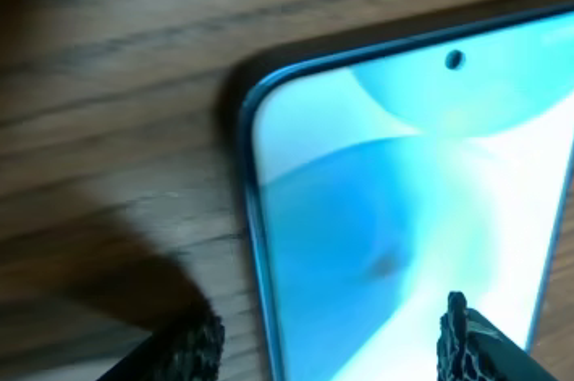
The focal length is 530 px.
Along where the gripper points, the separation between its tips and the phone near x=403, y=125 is 1.0 centimeters.
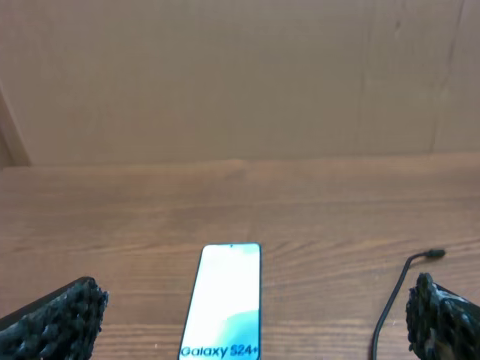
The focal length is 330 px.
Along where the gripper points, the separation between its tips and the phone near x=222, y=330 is 14.4 centimeters.
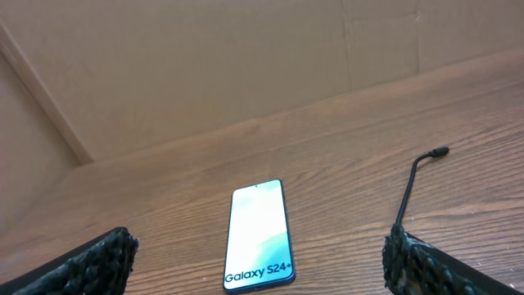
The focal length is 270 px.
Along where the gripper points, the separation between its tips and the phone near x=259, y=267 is 11.9 centimeters.
